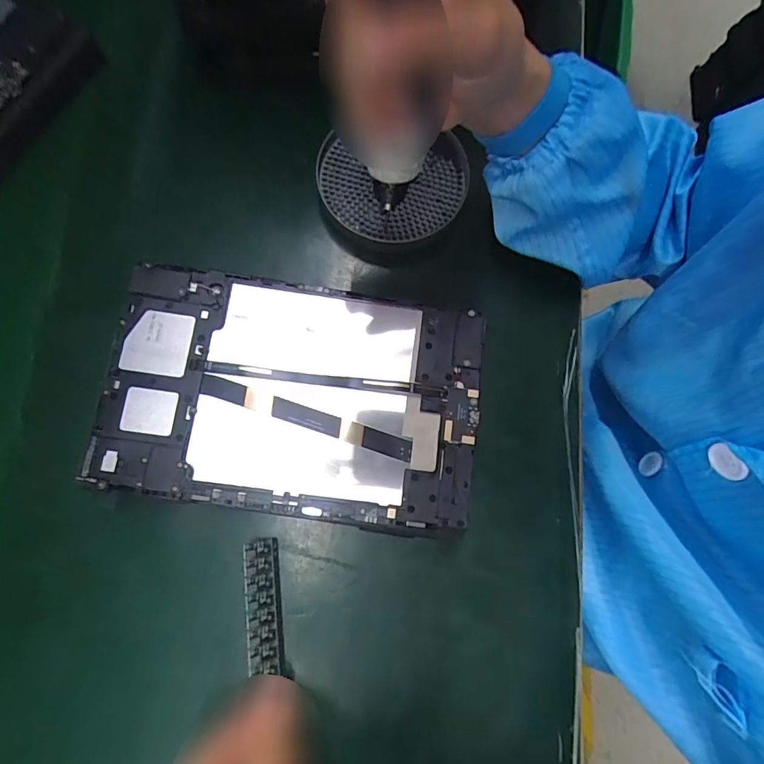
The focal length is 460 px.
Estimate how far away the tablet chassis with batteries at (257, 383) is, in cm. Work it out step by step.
Opposite edges: (105, 378), (477, 434)
True size ≈ 24.6 cm
Apparent size = √((477 − 105)² + (434 − 378)²) = 376 px
Depth = focal length × true size ÷ apparent size = 460 × 24.6 ÷ 376 = 30.1 cm
